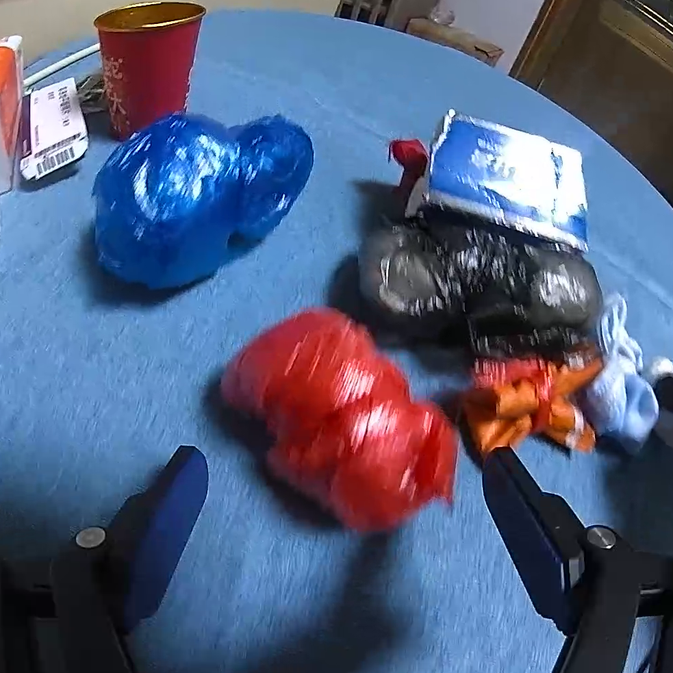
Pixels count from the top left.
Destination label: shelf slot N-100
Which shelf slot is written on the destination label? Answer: N-100
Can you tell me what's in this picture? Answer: A gripper reaches over a table with a blue cloth, where red, blue and black plastic bundles sit among a red cup, a blue and silver packet and other small items.
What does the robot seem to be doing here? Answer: Picking up items from a table
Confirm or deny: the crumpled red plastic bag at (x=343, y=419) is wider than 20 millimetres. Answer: Yes.
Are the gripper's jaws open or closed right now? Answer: Open
